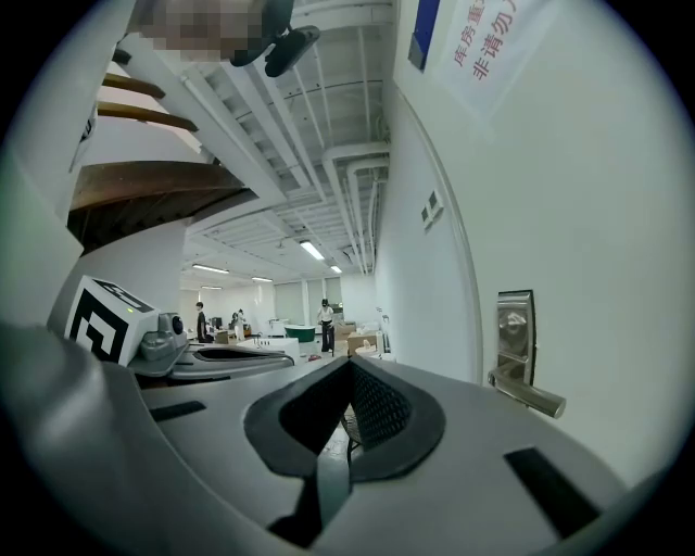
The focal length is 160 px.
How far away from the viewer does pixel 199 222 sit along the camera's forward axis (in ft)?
5.697

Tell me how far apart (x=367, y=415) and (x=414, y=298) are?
1115 millimetres

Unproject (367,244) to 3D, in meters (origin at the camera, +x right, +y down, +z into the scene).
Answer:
(0.370, -0.593, 3.224)

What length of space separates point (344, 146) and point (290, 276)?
3813 mm

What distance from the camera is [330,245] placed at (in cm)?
344.5

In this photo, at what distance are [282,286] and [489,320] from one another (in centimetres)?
480.5

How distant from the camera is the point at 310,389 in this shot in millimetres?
67

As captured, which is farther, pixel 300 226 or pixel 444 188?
pixel 300 226

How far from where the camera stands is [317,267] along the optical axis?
4.335 m

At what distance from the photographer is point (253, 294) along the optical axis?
4258mm

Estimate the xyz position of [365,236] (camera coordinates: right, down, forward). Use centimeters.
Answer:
(29.2, -68.6, 287.1)

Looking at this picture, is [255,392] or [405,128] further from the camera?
[405,128]

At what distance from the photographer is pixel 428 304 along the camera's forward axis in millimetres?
813

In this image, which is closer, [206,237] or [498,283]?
[498,283]

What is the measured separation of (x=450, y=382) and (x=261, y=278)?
15.875ft

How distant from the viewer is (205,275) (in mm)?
3658

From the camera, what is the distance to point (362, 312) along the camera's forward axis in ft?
14.708
